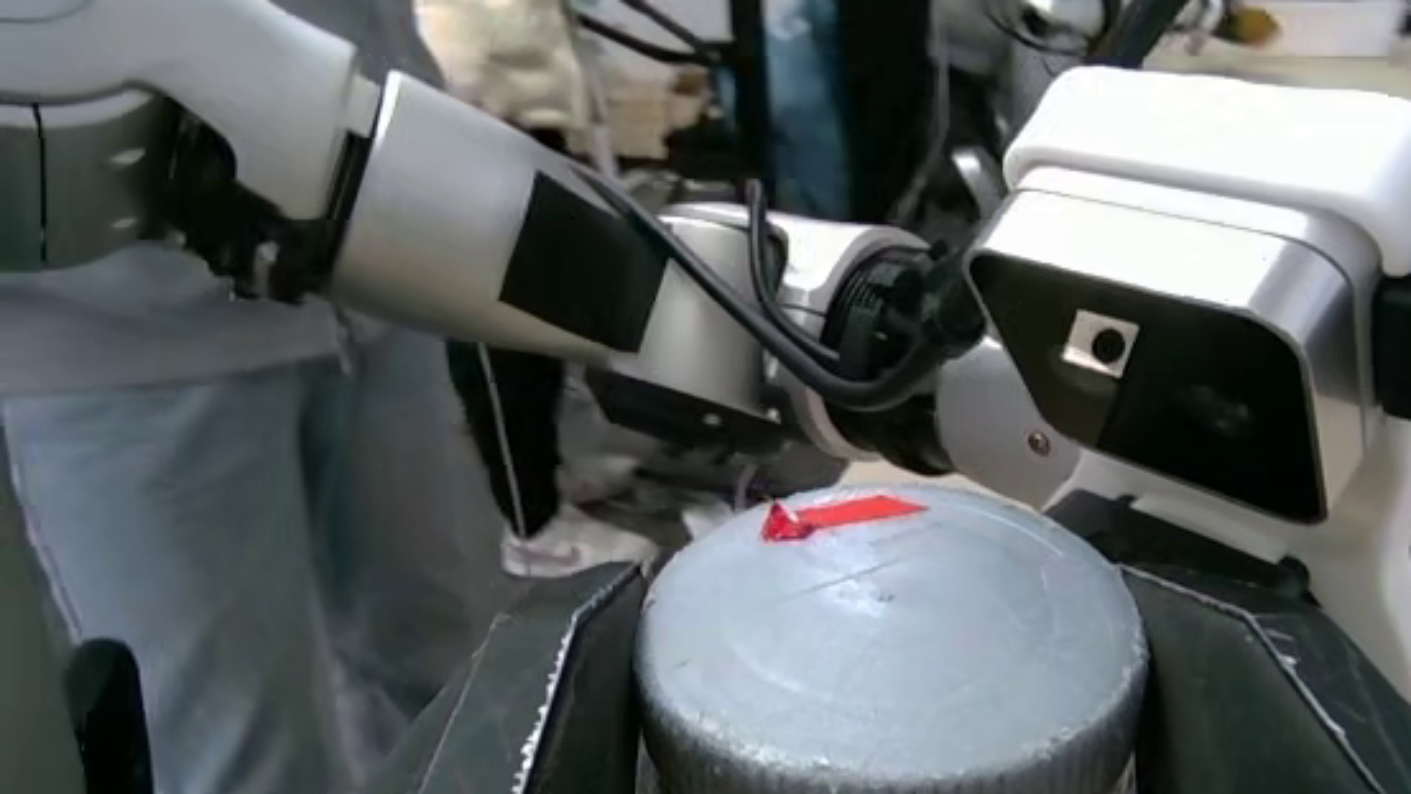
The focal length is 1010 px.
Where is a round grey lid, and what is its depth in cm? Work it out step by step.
Pixel: (909, 685)
Opposite edges: (639, 675), (1144, 675)
Size in pixels = 1144 - 639 = 505 px
Actual size ≈ 4.2 cm
Distance from the camera = focal length * actual size / size in pixels = 1010 * 4.2 / 505 = 8.4 cm
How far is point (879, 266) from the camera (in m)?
0.283
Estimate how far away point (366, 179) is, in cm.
24.8
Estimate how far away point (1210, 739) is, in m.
0.080
